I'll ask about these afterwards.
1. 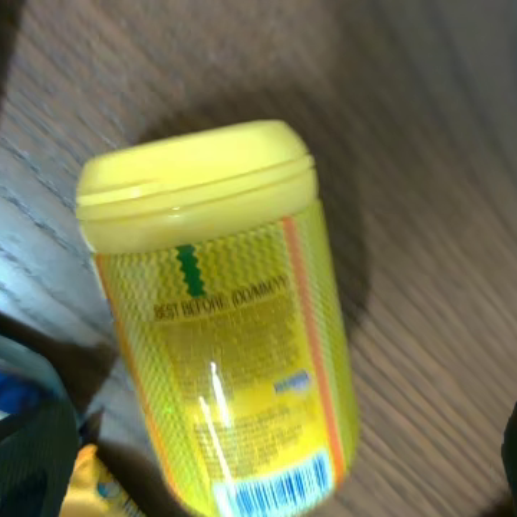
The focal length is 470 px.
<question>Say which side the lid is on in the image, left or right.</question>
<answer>Left</answer>
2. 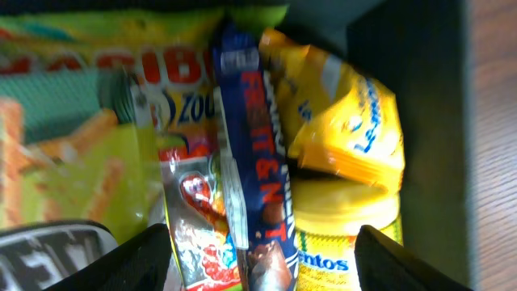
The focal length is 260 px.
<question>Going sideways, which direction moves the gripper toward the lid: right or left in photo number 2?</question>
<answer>Right</answer>
